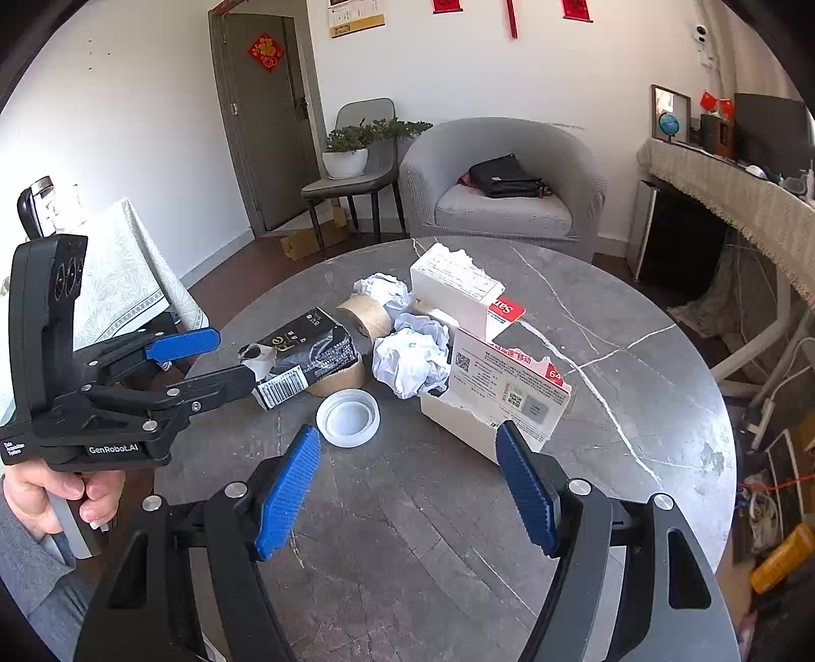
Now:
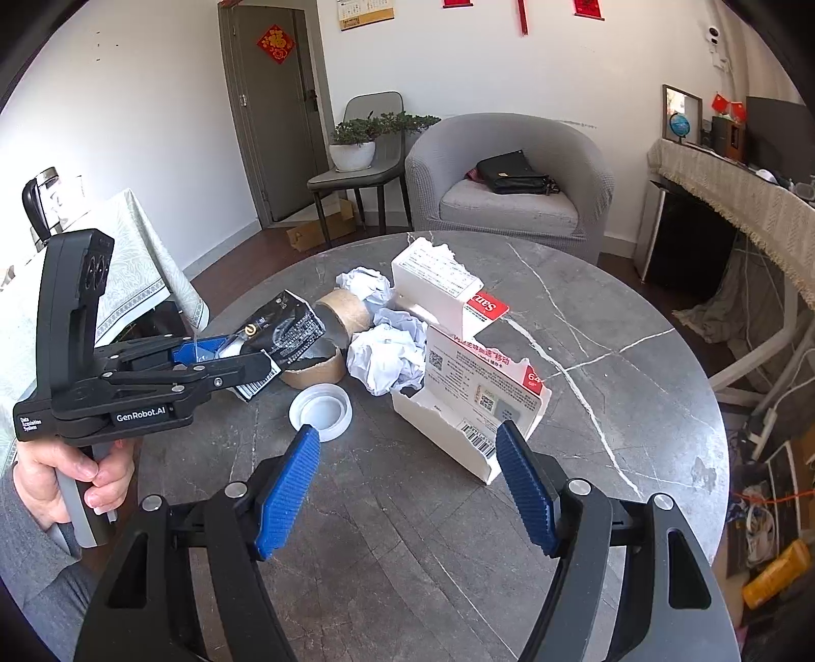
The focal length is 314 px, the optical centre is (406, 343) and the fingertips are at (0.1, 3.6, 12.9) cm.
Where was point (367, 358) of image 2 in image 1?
[394, 362]
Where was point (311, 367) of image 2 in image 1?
[334, 374]
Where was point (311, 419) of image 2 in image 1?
[337, 425]
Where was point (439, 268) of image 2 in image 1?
[459, 273]
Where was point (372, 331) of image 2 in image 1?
[396, 336]
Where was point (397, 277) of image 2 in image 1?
[416, 282]
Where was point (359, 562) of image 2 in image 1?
[402, 563]
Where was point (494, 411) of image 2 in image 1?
[522, 407]
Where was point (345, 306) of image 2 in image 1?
[367, 312]
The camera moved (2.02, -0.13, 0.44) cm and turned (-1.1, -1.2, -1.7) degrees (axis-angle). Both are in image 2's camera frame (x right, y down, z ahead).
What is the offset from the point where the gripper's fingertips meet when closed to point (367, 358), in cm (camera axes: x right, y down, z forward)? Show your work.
In image 1: (394, 362)
Lens distortion: small
Corrected for the turn = (394, 362) rotated by (1.1, 1.2, 1.7) degrees = (400, 356)
Disparity in x = 400 − 367 = 33 px
Pixels from centre = 400 − 406 = -6 px
Depth = (focal length × move right − pixels from centre × move ahead) / disparity = (314 × 2.02 − (-6) × 0.44) / 33 = (634.28 − (-2.64)) / 33 = 636.92 / 33 = 19.3 cm
Right of the camera = (x − centre x) × depth / focal length = (367 − 406) × 19.3 / 314 = -2.4 cm
Down from the camera = (y − centre y) × depth / focal length = (358 − 343) × 19.3 / 314 = 0.9 cm
Offset = (right, down, depth) − fingertips = (-2.4, 0.9, 19.3) − (0.1, 3.6, 12.9) = (-2.5, -2.7, 6.4) cm
Between the fingers? no
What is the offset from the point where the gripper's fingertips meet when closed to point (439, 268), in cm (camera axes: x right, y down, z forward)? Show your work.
In image 1: (459, 273)
Lens distortion: small
Corrected for the turn = (459, 273) rotated by (1.1, 1.2, 1.7) degrees = (468, 268)
Disparity in x = 468 − 439 = 29 px
Pixels from centre = 468 − 406 = 62 px
Depth = (focal length × move right − pixels from centre × move ahead) / disparity = (314 × 2.02 − 62 × 0.44) / 29 = (634.28 − 27.28) / 29 = 607 / 29 = 20.9 cm
Right of the camera = (x − centre x) × depth / focal length = (439 − 406) × 20.9 / 314 = 2.2 cm
Down from the camera = (y − centre y) × depth / focal length = (268 − 343) × 20.9 / 314 = -5.0 cm
Offset = (right, down, depth) − fingertips = (2.2, -5.0, 20.9) − (0.1, 3.6, 12.9) = (2.1, -8.6, 8.0) cm
Between the fingers? no
